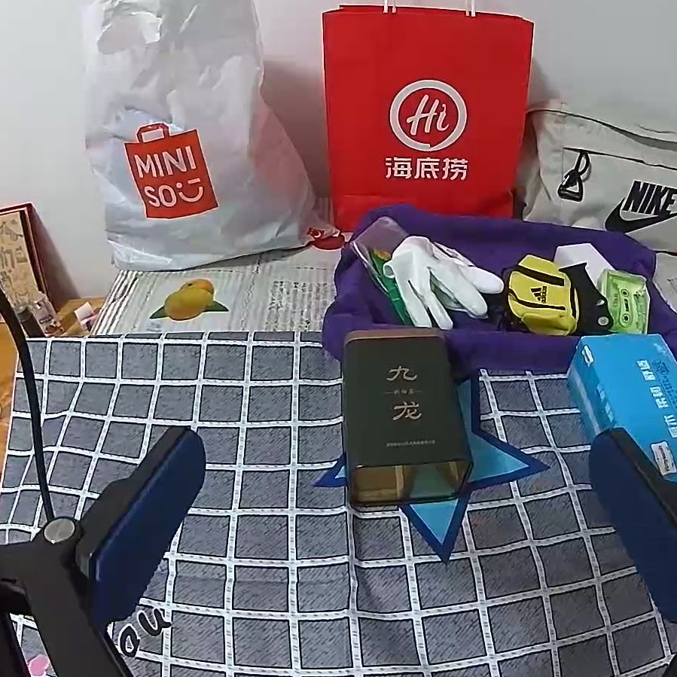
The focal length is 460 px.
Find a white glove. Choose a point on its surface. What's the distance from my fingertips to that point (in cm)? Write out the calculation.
Where the fingertips would meet: pixel (395, 420), depth ≈ 13.1 cm
White glove: pixel (419, 263), depth ≈ 43.0 cm
Ahead = object depth - fingertip depth = 43.0 - 13.1 = 29.9 cm
Right of the fingertips ≈ 2.1 cm
Down from the fingertips ≈ -6.8 cm
Distance = sqrt(ahead^2 + right^2 + down^2) = sqrt(29.9^2 + 2.1^2 + (-6.8)^2) = 30.7 cm
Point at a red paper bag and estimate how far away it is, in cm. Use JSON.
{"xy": [427, 90], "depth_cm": 46.7}
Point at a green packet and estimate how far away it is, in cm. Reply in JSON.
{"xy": [628, 301], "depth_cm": 43.2}
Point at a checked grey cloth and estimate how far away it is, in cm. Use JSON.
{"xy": [293, 620], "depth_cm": 23.6}
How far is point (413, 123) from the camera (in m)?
0.491
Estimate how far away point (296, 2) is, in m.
0.501
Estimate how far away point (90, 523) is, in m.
0.065
